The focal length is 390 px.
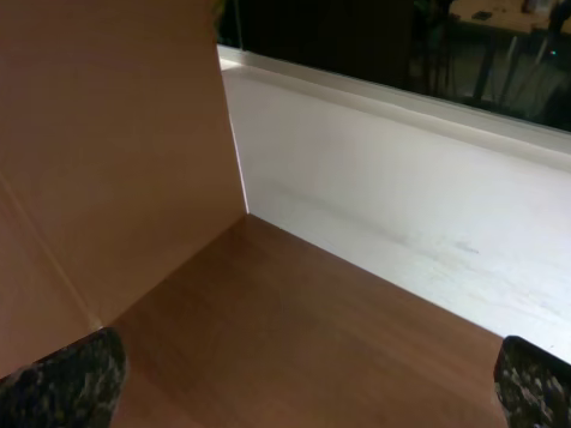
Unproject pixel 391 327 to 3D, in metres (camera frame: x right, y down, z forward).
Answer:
(0.203, 0.217, 0.727)

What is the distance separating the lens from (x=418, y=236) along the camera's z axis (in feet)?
2.281

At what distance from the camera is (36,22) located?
20.25 inches

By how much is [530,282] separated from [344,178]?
0.363 metres

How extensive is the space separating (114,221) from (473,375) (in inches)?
26.70

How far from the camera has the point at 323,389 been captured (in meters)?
0.646

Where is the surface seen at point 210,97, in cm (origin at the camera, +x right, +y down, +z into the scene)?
(-14.6, -23.0, 78.6)

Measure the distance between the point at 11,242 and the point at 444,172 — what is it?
2.103ft

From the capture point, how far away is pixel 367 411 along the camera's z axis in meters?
0.613

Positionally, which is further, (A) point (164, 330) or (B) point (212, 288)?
(B) point (212, 288)

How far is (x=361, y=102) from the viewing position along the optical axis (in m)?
0.630

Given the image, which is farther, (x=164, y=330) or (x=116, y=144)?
(x=164, y=330)

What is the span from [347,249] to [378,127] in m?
0.310

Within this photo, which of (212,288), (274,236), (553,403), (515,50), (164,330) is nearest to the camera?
(553,403)

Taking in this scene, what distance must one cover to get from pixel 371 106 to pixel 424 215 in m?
0.208

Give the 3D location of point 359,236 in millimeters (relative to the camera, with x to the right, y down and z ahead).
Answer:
(154, 47, 798)

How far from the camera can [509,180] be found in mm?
529

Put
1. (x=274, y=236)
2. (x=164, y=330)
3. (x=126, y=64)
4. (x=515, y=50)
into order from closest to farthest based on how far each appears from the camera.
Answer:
(x=126, y=64) → (x=164, y=330) → (x=274, y=236) → (x=515, y=50)

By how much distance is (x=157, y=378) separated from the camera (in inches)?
26.90

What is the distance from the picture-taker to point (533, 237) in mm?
553

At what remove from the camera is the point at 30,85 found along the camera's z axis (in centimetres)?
53.2

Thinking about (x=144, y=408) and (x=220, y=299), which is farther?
(x=220, y=299)

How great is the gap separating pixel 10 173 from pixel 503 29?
6.338 feet
